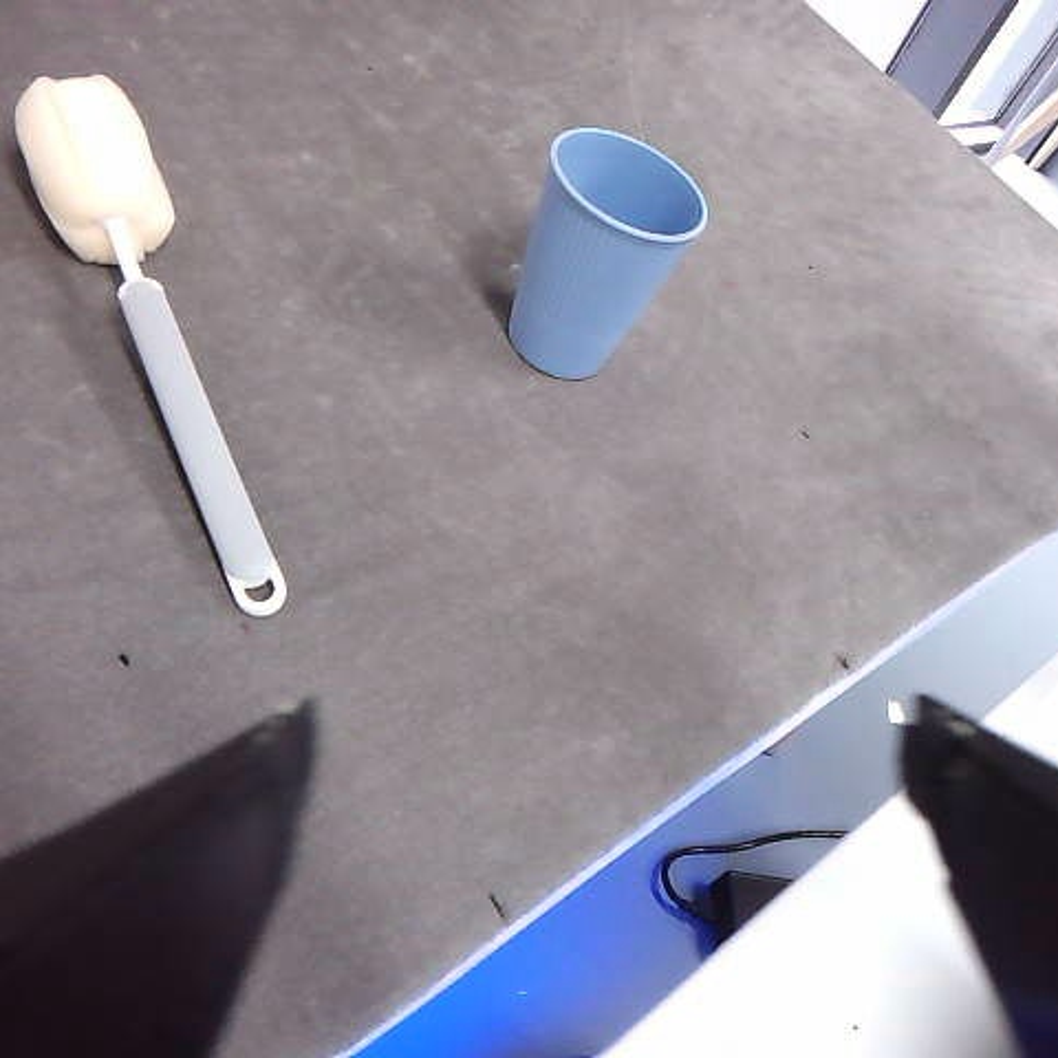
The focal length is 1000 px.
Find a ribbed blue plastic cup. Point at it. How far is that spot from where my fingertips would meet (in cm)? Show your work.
Where the fingertips would meet: at (613, 732), depth: about 13.3 cm
Ribbed blue plastic cup: at (594, 287), depth: about 48.6 cm
Ahead = object depth - fingertip depth = 48.6 - 13.3 = 35.3 cm
Right of the fingertips: about -1.0 cm
Down from the fingertips: about -14.5 cm
Distance = sqrt(ahead^2 + right^2 + down^2) = sqrt(35.3^2 + (-1.0)^2 + (-14.5)^2) = 38.2 cm
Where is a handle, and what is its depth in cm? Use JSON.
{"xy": [232, 523], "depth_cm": 39.5}
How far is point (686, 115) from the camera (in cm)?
79.9
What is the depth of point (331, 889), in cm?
33.6
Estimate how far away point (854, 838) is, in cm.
43.5
